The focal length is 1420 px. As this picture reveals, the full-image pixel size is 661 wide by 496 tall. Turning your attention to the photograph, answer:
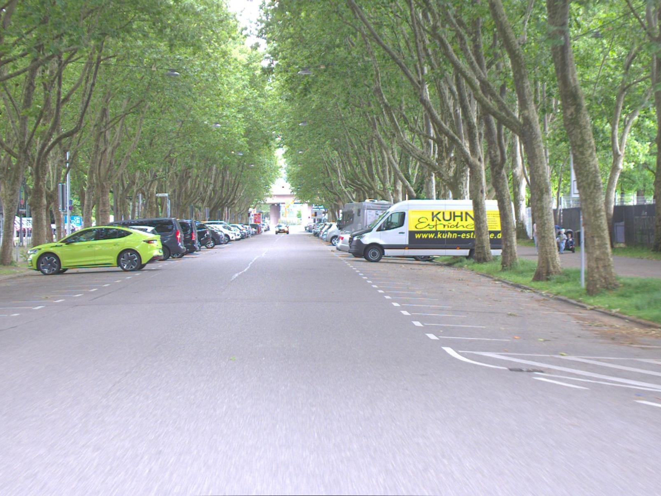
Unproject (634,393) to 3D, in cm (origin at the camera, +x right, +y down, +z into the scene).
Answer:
(301, 143, 1409)

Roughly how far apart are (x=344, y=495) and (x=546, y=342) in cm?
1284

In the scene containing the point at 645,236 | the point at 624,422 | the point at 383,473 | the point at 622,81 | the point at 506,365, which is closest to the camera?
the point at 383,473

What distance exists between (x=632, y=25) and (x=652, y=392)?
184 feet

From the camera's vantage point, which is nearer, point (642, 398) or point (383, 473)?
point (383, 473)

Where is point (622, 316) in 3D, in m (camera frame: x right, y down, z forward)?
(5.81, 1.35, 28.27)

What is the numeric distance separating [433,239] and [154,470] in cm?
4948

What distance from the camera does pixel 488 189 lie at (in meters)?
54.4

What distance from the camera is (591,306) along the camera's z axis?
102 ft

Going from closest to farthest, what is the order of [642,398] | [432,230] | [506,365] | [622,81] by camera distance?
[642,398]
[506,365]
[432,230]
[622,81]

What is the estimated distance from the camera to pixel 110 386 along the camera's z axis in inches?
528

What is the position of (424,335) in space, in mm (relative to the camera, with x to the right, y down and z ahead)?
(1387, 1287, 20908)

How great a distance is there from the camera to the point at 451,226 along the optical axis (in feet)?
191

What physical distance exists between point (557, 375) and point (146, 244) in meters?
33.9

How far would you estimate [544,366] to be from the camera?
1681 cm

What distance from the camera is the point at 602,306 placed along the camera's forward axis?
30548mm

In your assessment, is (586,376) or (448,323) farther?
(448,323)

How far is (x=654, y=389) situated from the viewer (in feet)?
48.1

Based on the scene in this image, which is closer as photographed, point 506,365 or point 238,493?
point 238,493

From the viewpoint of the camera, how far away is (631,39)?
239ft

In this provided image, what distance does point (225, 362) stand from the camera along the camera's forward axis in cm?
1607

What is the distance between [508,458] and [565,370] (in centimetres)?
685

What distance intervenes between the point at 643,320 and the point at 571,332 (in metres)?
4.46
